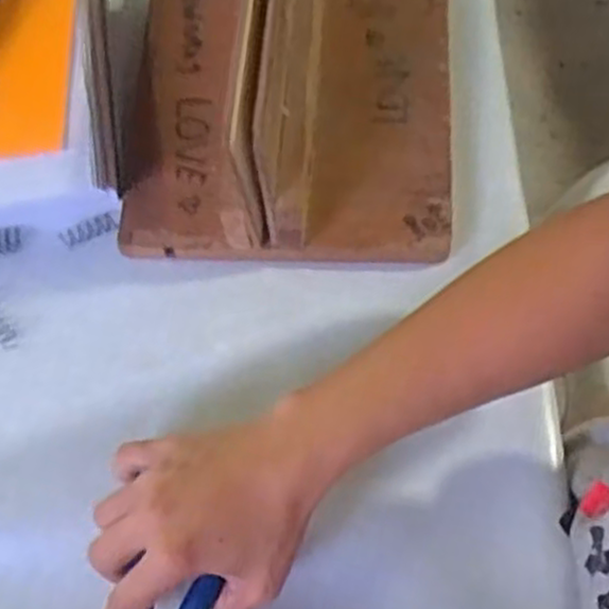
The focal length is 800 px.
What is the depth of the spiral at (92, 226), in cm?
50.6
